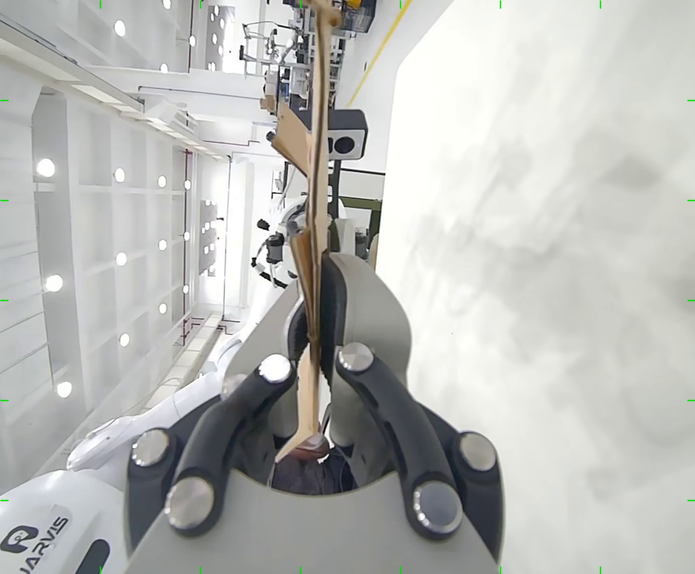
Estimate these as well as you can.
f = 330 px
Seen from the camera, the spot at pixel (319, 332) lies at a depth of 4.3 inches.
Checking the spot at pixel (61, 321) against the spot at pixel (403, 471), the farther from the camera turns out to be the spot at pixel (61, 321).
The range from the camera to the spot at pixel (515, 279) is 11.8 inches.
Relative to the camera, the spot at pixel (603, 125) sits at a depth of 8.3 inches.
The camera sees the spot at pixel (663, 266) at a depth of 7.0 inches.
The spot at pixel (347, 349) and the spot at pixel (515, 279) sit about 10.3 inches from each other.
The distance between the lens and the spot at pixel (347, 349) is 3.4 inches.
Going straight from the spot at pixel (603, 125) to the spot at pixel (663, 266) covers 4.0 inches.
